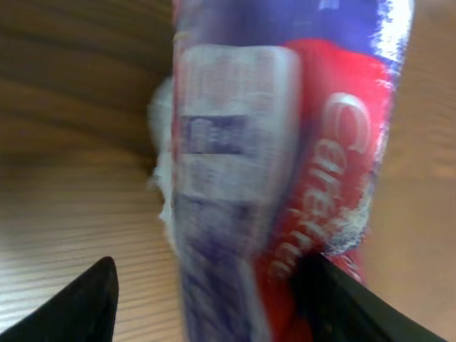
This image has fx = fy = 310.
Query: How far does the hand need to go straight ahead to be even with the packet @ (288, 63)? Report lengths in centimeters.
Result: 0.7 centimeters
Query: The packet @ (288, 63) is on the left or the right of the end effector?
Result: right
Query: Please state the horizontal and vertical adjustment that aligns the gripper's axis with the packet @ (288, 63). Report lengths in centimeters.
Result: right 2.1 centimeters; up 6.4 centimeters
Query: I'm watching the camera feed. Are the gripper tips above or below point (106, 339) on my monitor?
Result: above
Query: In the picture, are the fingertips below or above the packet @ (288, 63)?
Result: below
